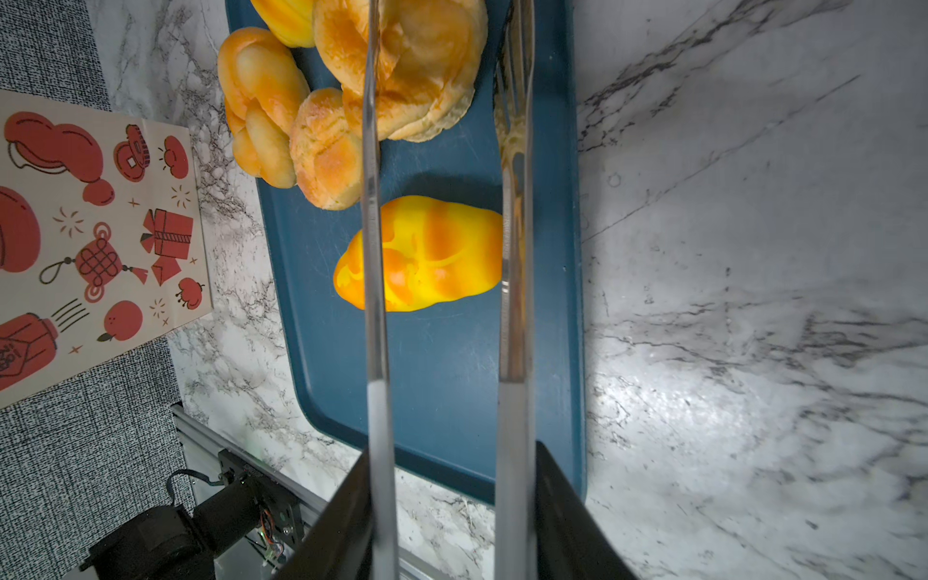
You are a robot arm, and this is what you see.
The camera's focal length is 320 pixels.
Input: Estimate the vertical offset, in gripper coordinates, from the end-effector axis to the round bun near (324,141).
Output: Up: 7.1 cm
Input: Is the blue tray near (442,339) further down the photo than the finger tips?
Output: No
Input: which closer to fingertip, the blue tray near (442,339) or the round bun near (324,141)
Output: The blue tray
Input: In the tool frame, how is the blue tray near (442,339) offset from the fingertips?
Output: Left: 0.8 cm, down: 4.0 cm and forward: 11.3 cm
